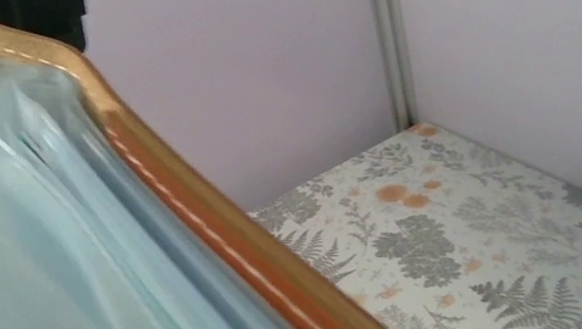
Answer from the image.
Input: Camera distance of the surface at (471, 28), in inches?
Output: Looks like 27.4 in.
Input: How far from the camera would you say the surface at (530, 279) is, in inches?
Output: 21.5 in or so.
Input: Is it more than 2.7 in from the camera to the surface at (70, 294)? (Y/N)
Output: Y
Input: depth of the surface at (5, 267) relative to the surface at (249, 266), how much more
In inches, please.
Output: Something like 0.9 in.
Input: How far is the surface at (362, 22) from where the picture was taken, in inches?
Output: Estimated at 31.9 in.
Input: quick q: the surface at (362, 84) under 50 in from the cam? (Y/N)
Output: Y
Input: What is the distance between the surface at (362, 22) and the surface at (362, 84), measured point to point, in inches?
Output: ~3.7 in
